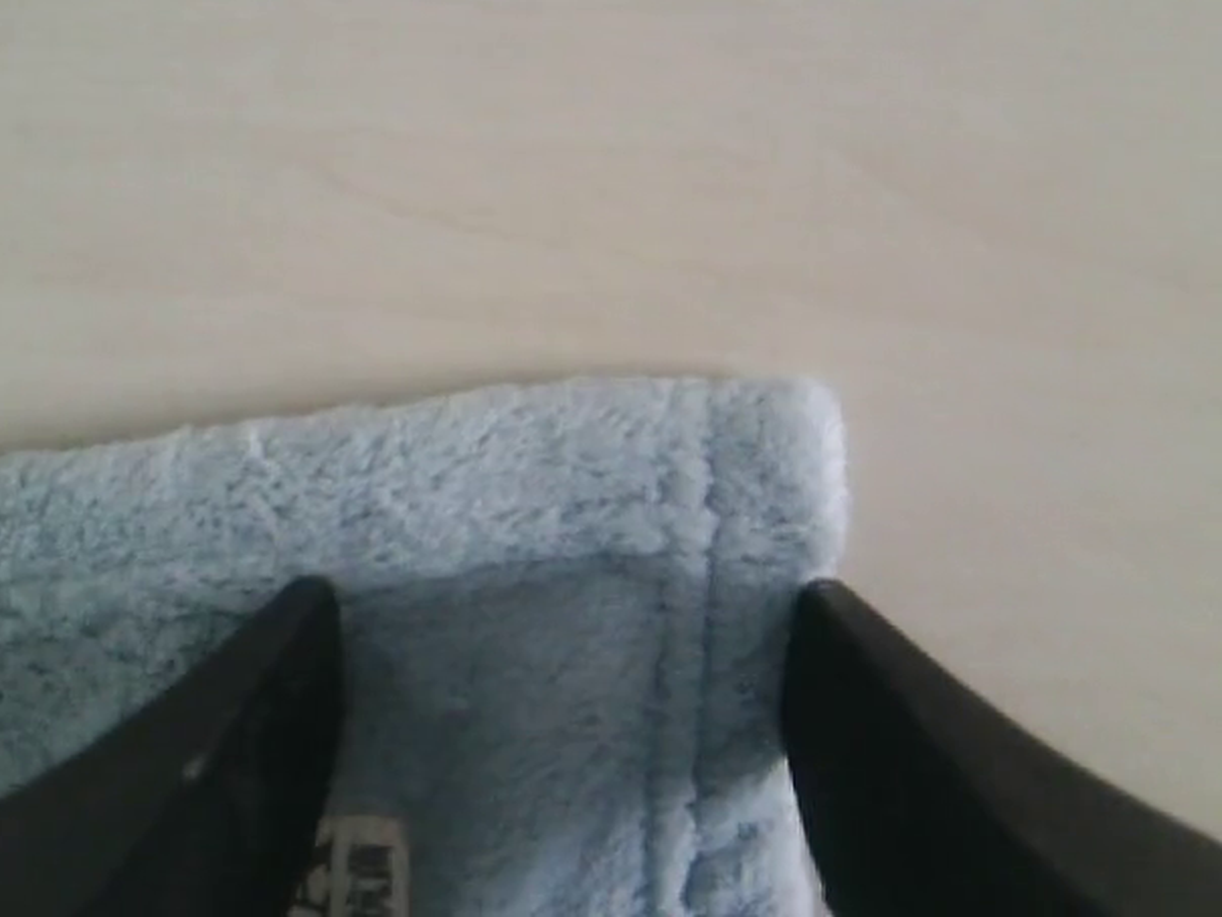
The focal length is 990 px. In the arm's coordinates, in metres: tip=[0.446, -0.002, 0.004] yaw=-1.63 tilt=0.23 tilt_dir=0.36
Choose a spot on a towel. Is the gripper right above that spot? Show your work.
Towel: pixel (567, 563)
Spot straight below the gripper: (567, 654)
Gap right in the picture: about 0.000 m
Gap up in the picture: about 0.011 m
Picture right, in the arm's axes = (cos(yaw), sin(yaw)) = (cos(-1.63), sin(-1.63)) = (-0.059, -0.998)
Picture up, in the arm's axes = (-sin(yaw), cos(yaw)) = (0.998, -0.059)
Move = gap right * picture right + gap up * picture up = 0.000 * (-0.059, -0.998) + 0.011 * (0.998, -0.059) = (0.011, -0.001) m
Goal = tip + move = (0.446, -0.002) + (0.011, -0.001) = (0.457, -0.003) m
Length of the move = sqrt(0.011^2 + (-0.001)^2) = 0.011 m
Lined up (within 0.02 m)? 0.011 < 0.02, so yes
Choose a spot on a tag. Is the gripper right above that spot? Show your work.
Tag: pixel (357, 877)
Spot straight below the gripper: (567, 654)
Gap right in the picture: about -0.023 m
Gap up in the picture: about -0.027 m
Picture right, in the arm's axes = (cos(yaw), sin(yaw)) = (cos(-1.63), sin(-1.63)) = (-0.059, -0.998)
Picture up, in the arm's axes = (-sin(yaw), cos(yaw)) = (0.998, -0.059)
Move = gap right * picture right + gap up * picture up = -0.023 * (-0.059, -0.998) + (-0.027) * (0.998, -0.059) = (-0.026, 0.025) m
Goal = tip + move = (0.446, -0.002) + (-0.026, 0.025) = (0.420, 0.023) m
Length of the move = sqrt((-0.026)^2 + 0.025^2) = 0.036 m
Lined up (within 0.02 m)? 0.036 >= 0.02, so no
